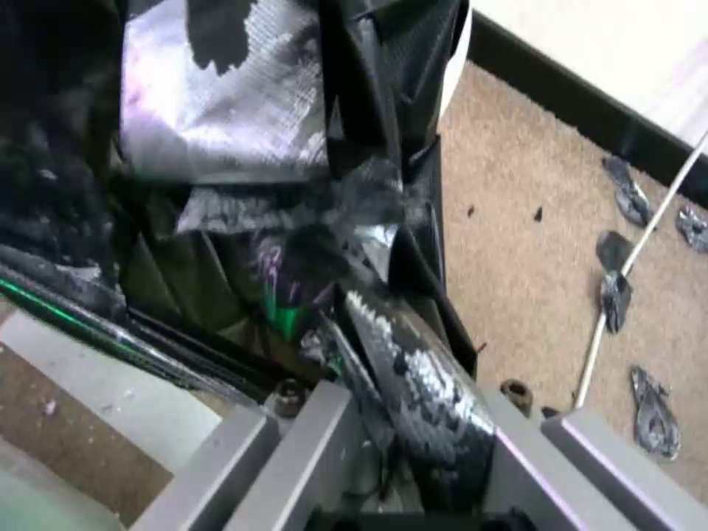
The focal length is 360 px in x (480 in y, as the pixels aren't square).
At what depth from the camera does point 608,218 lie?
51.3 cm

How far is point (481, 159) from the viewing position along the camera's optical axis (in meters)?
0.512

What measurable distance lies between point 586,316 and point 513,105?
0.886 feet

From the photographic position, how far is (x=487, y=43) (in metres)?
0.559

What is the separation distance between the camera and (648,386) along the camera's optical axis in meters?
0.420

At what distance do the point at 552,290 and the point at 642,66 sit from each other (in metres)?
0.271

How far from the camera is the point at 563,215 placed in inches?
19.71

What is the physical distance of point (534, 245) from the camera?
473 mm

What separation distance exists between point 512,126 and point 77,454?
61.7 centimetres

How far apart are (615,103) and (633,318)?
24.3cm

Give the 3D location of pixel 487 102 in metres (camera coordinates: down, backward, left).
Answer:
(-0.192, -0.555, -0.212)

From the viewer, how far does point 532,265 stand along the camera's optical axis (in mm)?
461

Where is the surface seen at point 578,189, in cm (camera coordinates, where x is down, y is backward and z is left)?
(-8.6, -52.4, -33.5)

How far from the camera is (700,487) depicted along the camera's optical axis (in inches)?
15.47

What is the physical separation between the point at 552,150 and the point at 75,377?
25.36 inches

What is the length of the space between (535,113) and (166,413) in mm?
598

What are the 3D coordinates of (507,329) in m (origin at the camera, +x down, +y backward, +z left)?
(0.055, -0.422, -0.183)

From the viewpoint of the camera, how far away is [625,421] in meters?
0.404
